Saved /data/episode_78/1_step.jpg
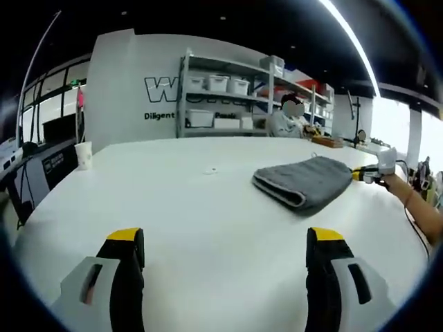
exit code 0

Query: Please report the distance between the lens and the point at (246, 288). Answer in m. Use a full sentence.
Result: Seen from the camera, the point at (246, 288) lies at a depth of 0.1 m.
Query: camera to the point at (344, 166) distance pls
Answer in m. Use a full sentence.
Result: Along the camera's viewing axis, the point at (344, 166) is 0.3 m out.
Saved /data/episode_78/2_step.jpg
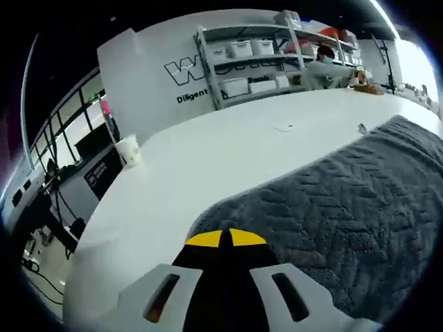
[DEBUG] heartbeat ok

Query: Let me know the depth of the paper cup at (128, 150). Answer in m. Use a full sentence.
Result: The distance from the camera to the paper cup at (128, 150) is 0.4 m.
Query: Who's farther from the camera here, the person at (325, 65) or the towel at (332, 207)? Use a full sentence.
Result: Checking the person at (325, 65) against the towel at (332, 207), the farther from the camera turns out to be the person.
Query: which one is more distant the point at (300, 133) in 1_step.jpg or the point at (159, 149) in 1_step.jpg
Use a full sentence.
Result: Comparing the point at (159, 149) in 1_step.jpg and the point at (300, 133) in 1_step.jpg, the more distant object is the point at (300, 133) in 1_step.jpg.
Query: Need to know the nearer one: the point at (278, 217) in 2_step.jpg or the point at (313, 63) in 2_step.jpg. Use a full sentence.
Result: Looking at the point at (278, 217) in 2_step.jpg and the point at (313, 63) in 2_step.jpg, what sits nearer the lens is the point at (278, 217) in 2_step.jpg.
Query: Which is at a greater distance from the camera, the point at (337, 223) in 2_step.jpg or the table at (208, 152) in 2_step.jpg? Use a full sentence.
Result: From the camera's viewpoint, the farther of the point at (337, 223) in 2_step.jpg and the table at (208, 152) in 2_step.jpg is the table at (208, 152) in 2_step.jpg.
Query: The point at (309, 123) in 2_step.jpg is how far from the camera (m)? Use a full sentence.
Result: The range from the camera to the point at (309, 123) in 2_step.jpg is 0.3 m.
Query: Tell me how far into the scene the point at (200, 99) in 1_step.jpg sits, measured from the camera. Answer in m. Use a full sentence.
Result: The range from the camera to the point at (200, 99) in 1_step.jpg is 2.4 m.
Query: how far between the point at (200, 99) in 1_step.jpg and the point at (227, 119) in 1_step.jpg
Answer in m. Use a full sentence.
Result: Between the point at (200, 99) in 1_step.jpg and the point at (227, 119) in 1_step.jpg, the distance is 0.6 m.
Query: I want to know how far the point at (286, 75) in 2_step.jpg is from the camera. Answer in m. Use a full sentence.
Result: Relative to the camera, the point at (286, 75) in 2_step.jpg sits at a depth of 2.2 m.
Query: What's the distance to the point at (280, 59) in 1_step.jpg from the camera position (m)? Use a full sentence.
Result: By my estimate, the point at (280, 59) in 1_step.jpg is 2.2 m from the camera.
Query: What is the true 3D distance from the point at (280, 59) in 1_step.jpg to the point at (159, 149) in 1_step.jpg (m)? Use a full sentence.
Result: The point at (159, 149) in 1_step.jpg lies at a distance from the point at (280, 59) in 1_step.jpg of about 3.0 m.
